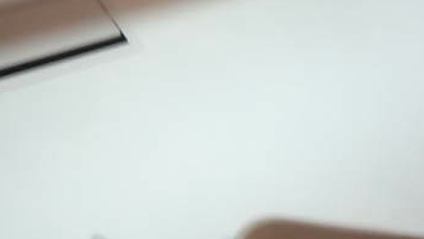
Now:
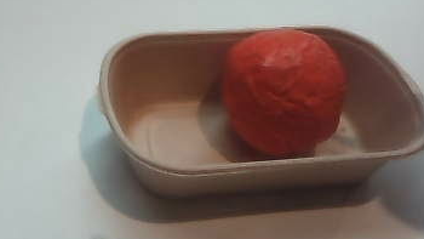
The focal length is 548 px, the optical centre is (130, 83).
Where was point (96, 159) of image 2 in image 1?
out of view
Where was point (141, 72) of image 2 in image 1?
out of view
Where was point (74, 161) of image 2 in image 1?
out of view
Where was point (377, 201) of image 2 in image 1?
out of view
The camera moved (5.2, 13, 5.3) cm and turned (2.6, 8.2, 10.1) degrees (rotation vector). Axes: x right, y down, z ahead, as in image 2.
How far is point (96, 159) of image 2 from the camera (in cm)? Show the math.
Same point in image 1: out of view, so can't triangulate
Depth by eye ≈ 33.7 cm
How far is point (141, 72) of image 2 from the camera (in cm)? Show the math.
Same point in image 1: out of view, so can't triangulate
Depth by eye ≈ 35.4 cm
